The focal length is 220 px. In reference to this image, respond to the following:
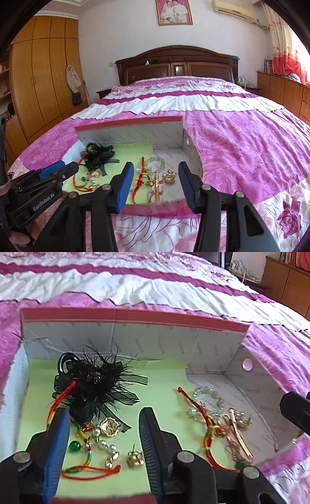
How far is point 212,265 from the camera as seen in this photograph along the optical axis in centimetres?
144.8

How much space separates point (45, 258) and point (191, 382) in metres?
0.95

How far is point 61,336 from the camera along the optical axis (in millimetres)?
208

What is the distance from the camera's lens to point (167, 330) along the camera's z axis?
0.24m

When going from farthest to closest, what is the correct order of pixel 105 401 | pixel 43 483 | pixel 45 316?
pixel 105 401 → pixel 45 316 → pixel 43 483

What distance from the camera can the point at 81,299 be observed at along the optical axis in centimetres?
40.6

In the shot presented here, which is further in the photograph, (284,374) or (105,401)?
(284,374)

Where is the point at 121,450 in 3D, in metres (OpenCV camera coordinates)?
(-0.027, 0.063, 0.185)

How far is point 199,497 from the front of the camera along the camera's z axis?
63mm

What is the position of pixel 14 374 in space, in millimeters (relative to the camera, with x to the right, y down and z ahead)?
(-121, -1, 166)

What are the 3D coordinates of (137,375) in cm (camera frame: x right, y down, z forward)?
(-2.0, -0.3, 26.1)

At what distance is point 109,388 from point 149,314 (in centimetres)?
8.7

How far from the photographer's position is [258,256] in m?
1.93

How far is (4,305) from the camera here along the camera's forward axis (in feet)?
1.15

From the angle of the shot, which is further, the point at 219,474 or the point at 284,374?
the point at 284,374

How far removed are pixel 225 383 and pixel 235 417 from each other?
0.217 feet

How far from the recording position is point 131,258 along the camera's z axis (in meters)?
1.04

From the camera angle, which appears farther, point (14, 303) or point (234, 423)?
point (14, 303)

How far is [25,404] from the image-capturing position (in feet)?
0.63

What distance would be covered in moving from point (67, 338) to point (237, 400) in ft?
0.72

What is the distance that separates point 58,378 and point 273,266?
2448mm

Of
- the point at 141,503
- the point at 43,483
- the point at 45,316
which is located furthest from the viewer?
the point at 45,316

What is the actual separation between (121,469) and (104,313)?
0.14m
